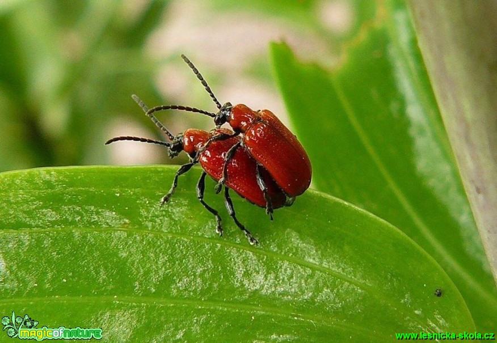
Query: From the viewpoint of this shot, is the mating beetle pair under 5 cm away?
Result: Yep
Query: In this picture, how far from the camera is the surface at x=463, y=275 in cm?
Result: Roughly 3.1 cm from the viewpoint.
Query: Let me check the distance from the surface at x=463, y=275 to the mating beetle pair seen at x=238, y=155. [cm]
Result: It comes to 1.4 cm.
Query: Distance of the surface at x=184, y=270 from the lens in cm?
Result: Its depth is about 2.8 cm.
Query: How far is the surface at x=362, y=93 from me, looking through this camera in cm?
Result: It's roughly 3.4 cm from the lens.
Query: Estimate the distance between the camera and the surface at x=407, y=182. [cm]
Result: 3.3 cm from the camera.
Query: How much is the distance from the surface at x=407, y=182 to the surface at x=184, y=270 in cm?
Result: It's about 1.2 cm.
